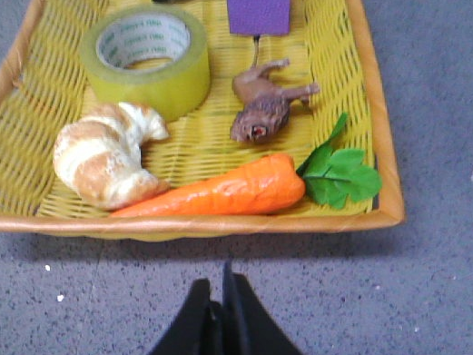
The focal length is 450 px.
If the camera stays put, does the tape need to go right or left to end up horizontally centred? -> right
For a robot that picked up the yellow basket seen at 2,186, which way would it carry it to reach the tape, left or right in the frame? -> right
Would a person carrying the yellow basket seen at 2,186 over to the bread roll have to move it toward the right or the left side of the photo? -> right
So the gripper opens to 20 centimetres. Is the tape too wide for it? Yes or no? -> no
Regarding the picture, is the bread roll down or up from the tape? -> down
